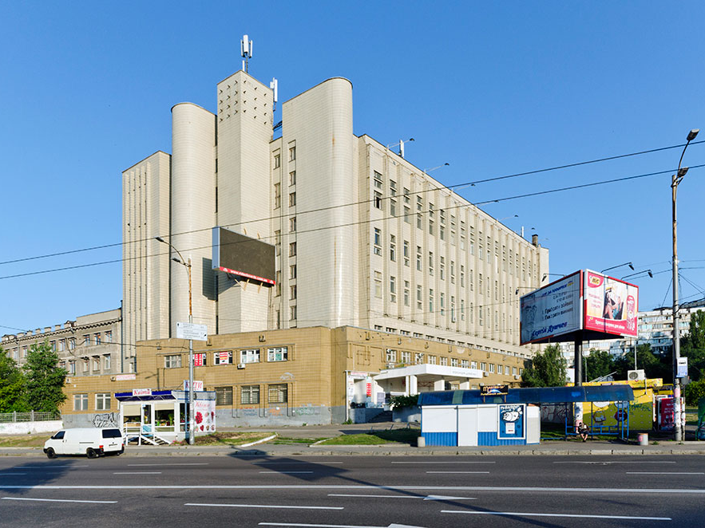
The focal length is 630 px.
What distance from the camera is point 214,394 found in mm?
40974

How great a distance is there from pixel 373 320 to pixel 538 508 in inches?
1888

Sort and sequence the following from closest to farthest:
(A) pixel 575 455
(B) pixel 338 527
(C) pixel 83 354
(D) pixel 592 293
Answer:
(B) pixel 338 527 < (A) pixel 575 455 < (D) pixel 592 293 < (C) pixel 83 354

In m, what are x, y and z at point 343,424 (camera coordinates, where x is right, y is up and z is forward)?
(-0.75, -13.43, 52.44)

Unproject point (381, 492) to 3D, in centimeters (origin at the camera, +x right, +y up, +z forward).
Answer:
(69, -554, 1523)

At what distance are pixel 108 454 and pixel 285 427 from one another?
72.9 ft

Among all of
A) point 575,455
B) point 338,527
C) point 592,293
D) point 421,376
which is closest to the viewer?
point 338,527

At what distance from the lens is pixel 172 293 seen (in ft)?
211

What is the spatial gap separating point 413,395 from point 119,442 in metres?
23.4

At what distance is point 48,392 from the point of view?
221ft

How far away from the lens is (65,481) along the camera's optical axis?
798 inches

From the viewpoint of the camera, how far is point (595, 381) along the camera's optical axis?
53152mm

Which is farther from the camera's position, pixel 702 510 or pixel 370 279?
pixel 370 279

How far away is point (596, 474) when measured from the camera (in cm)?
1793

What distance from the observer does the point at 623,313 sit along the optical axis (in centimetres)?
3725

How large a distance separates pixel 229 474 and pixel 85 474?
572 cm

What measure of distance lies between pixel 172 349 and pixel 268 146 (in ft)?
77.3

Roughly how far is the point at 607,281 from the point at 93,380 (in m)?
53.3

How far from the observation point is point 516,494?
560 inches

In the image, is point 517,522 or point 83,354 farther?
point 83,354

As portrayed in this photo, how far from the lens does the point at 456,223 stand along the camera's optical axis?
78660mm

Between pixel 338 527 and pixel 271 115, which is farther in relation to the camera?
pixel 271 115

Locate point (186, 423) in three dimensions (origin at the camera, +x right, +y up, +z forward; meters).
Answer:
(-10.02, -9.65, 37.61)
